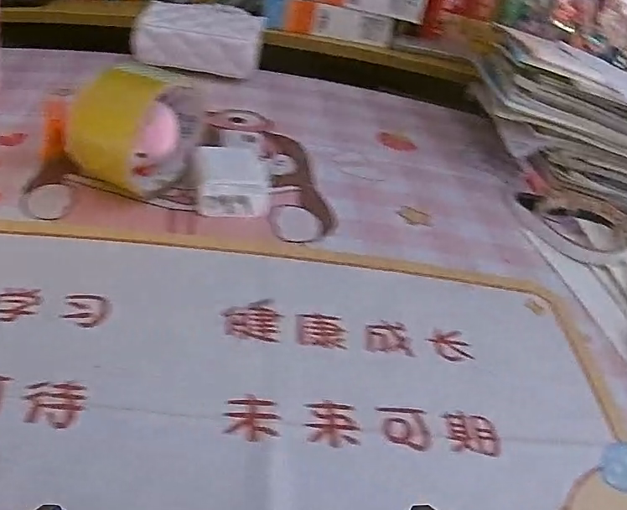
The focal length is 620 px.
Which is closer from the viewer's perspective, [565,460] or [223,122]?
[565,460]

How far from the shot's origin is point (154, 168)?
0.393 metres

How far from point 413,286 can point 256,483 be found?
0.180 metres

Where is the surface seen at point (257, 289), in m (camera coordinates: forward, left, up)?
(0.347, 0.031, -0.019)

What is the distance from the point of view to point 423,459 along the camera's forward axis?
0.897 ft

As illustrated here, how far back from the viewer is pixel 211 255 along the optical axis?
364 mm

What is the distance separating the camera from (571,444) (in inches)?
11.91

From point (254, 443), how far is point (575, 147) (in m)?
0.431

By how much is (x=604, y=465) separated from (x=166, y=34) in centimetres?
52.1

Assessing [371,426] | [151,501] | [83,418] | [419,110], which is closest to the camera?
[151,501]

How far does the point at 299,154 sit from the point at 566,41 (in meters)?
0.427

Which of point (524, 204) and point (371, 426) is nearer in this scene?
point (371, 426)

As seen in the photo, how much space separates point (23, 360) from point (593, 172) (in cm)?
50.6

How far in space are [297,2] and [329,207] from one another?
338 millimetres

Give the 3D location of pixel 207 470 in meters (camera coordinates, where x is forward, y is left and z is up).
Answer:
(0.243, 0.043, -0.087)

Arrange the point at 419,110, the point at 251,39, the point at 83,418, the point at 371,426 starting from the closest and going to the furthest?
the point at 83,418, the point at 371,426, the point at 251,39, the point at 419,110

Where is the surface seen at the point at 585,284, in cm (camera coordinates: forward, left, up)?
(44.2, -20.5, -1.5)

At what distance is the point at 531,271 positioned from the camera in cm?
43.7

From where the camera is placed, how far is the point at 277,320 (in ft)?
1.084

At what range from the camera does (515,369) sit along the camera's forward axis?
342 millimetres

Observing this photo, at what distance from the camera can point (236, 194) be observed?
0.395m

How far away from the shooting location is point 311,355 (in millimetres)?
314

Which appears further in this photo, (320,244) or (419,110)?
(419,110)
